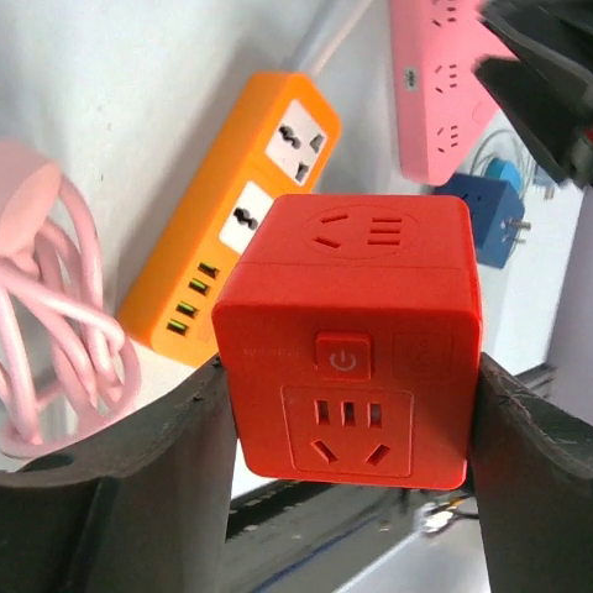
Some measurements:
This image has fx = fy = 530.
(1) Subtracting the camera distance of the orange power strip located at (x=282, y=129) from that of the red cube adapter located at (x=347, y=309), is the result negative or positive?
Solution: Negative
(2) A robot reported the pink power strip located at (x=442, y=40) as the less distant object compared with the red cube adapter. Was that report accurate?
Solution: No
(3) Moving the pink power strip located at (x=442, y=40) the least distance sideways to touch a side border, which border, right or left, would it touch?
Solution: Right
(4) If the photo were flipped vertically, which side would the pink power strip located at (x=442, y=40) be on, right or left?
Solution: Right
